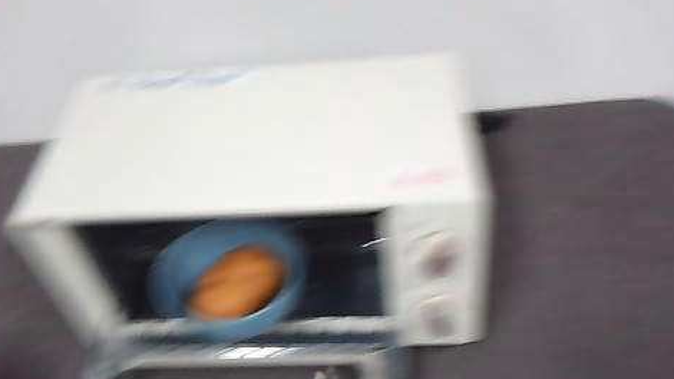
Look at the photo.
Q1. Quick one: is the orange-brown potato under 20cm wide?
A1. yes

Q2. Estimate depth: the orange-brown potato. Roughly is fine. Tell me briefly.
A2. 53cm.

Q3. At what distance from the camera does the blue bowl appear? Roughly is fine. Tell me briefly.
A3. Estimated at 57cm.

